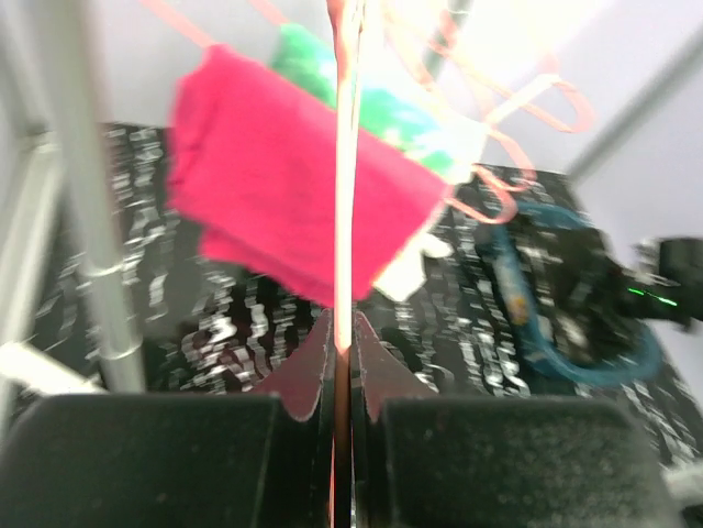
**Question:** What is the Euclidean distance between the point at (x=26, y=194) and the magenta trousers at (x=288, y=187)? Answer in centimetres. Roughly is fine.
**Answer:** 49 centimetres

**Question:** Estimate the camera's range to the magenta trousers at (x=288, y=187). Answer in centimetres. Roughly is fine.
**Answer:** 43 centimetres

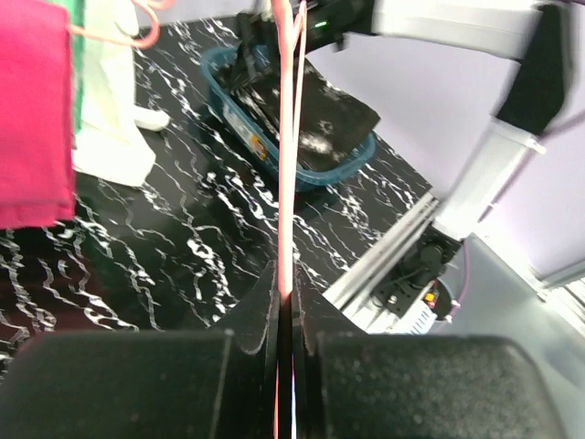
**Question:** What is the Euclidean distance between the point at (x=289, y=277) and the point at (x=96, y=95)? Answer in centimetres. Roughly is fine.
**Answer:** 57 centimetres

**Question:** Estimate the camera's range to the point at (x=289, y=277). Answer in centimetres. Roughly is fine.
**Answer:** 12 centimetres

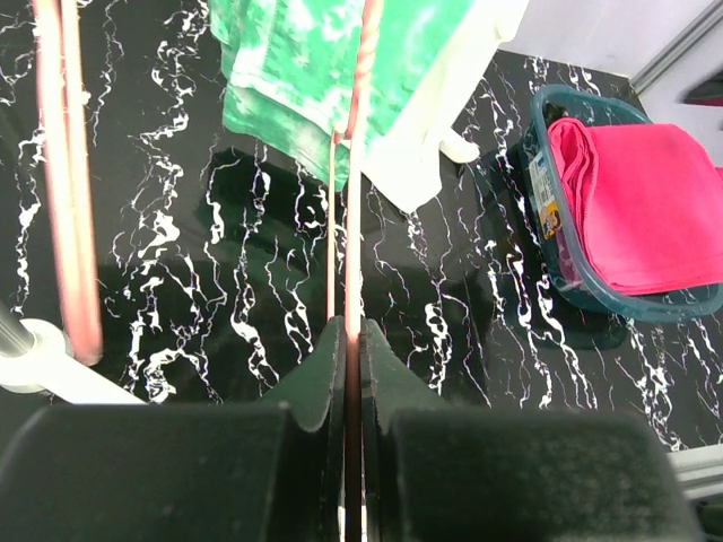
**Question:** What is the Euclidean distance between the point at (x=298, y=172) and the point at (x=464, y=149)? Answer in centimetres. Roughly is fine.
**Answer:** 24 centimetres

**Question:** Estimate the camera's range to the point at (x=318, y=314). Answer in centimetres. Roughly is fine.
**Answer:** 48 centimetres

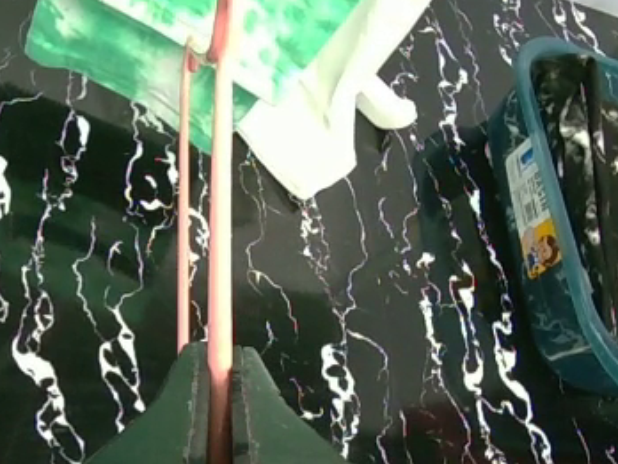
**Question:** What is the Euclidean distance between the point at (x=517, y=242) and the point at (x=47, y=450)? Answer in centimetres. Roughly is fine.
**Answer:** 44 centimetres

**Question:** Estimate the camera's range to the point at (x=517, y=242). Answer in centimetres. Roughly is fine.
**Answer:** 64 centimetres

